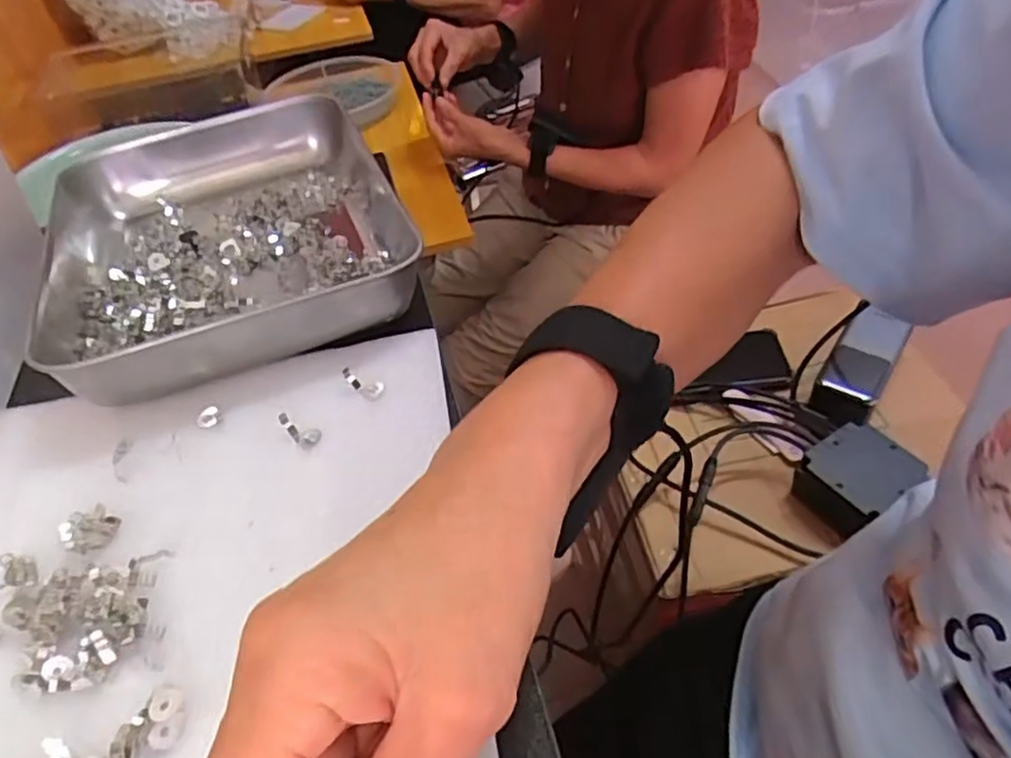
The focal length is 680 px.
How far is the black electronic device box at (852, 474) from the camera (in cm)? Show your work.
Opposite edges: (808, 509), (897, 443)
Real size: about 9.2 cm
Size in the image = sqrt((897 - 808)^2 + (509 - 443)^2) = 111 px
Distance from the camera = focal length * real size / size in the image = 680 * 9.2 / 111 = 56.4 cm
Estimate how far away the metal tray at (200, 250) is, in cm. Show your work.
Opposite edges: (27, 355), (420, 235)
Real size: about 25.2 cm
Size in the image = sqrt((420 - 27)^2 + (355 - 235)^2) = 411 px
Distance from the camera = focal length * real size / size in the image = 680 * 25.2 / 411 = 41.7 cm
